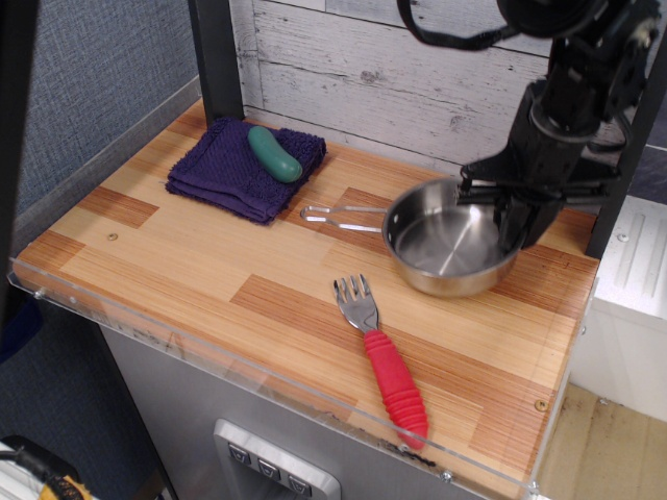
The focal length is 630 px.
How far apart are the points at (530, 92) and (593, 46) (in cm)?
9.4
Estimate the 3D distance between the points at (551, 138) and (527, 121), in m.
0.03
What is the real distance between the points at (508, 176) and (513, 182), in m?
0.005
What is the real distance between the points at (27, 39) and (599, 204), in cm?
38.7
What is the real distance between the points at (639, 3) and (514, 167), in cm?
13.2
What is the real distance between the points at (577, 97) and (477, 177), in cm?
7.9
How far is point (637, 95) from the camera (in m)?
0.36
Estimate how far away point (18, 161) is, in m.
0.14
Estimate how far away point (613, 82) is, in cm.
32.6
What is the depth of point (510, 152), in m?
0.42
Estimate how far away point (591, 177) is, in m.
0.41
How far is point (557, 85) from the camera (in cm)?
35.4
